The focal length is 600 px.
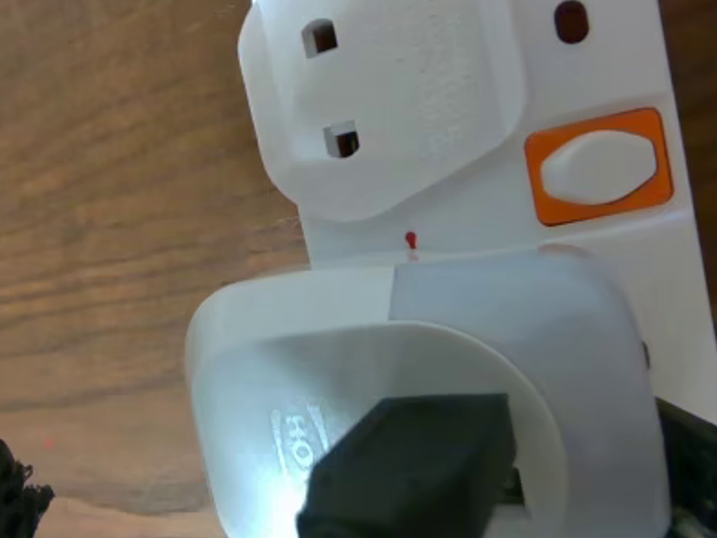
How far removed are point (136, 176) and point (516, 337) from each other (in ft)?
0.386

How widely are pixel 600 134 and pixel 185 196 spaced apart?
10.0cm

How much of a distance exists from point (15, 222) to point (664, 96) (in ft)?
0.559

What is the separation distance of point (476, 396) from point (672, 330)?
0.151 ft

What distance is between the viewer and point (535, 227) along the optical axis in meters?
0.101

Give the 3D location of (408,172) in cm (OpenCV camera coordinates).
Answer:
(0.8, -1.7, 10.3)

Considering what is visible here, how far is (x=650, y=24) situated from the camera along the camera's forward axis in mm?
95

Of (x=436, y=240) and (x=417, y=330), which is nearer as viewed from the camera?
(x=417, y=330)

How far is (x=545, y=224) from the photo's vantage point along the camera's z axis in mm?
100

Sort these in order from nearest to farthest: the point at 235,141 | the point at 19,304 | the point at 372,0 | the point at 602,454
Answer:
1. the point at 602,454
2. the point at 372,0
3. the point at 235,141
4. the point at 19,304

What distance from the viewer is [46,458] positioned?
0.186m

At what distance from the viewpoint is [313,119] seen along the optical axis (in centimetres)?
10.6

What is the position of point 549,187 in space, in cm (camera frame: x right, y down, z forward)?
(3.0, -1.3, 9.9)

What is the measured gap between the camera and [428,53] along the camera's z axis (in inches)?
3.84

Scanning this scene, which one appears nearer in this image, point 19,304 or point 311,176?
point 311,176

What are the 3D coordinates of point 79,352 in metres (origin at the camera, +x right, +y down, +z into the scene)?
(-0.085, 0.025, 0.173)

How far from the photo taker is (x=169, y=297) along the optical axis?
159 millimetres

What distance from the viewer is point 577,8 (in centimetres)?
9.4

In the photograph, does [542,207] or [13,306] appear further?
[13,306]

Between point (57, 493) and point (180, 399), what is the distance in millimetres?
65

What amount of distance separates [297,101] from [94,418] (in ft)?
0.411

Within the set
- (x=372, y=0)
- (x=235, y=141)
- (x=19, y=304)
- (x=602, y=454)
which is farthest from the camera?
(x=19, y=304)

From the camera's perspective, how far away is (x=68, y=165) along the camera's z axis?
161 millimetres
